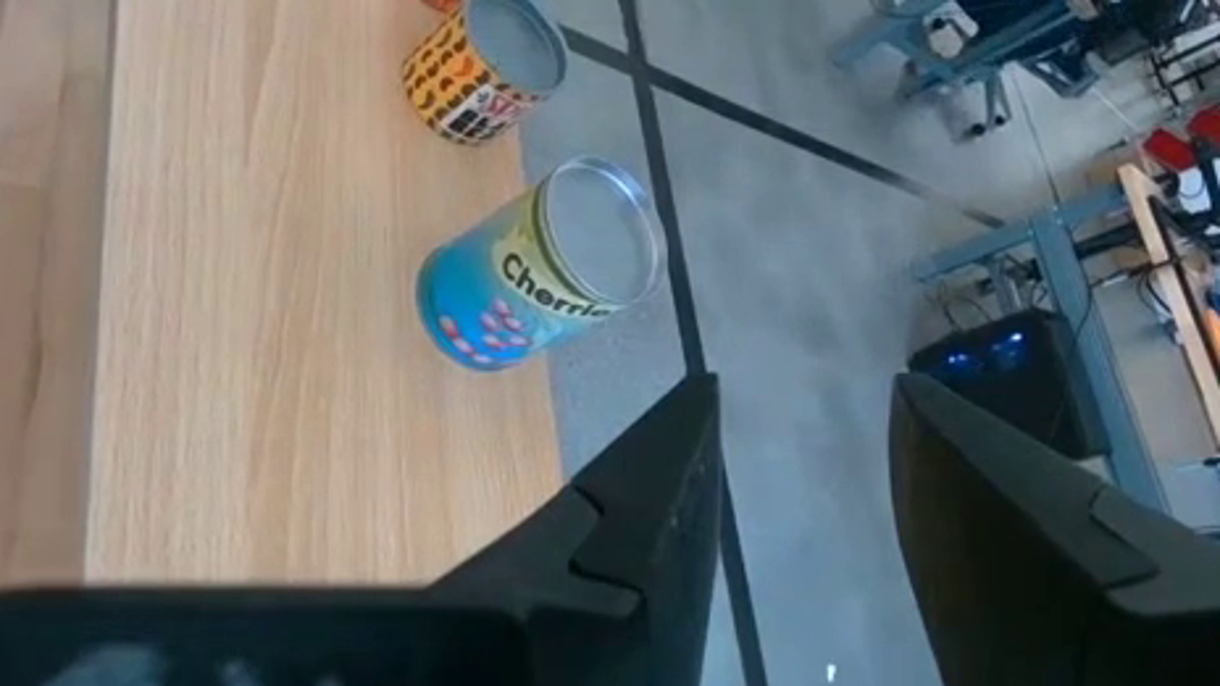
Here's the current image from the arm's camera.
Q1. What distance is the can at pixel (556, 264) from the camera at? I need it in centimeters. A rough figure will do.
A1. 34 cm

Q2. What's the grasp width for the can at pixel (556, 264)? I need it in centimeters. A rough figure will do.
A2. 6 cm

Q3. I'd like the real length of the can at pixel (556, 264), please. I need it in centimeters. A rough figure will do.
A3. 12 cm

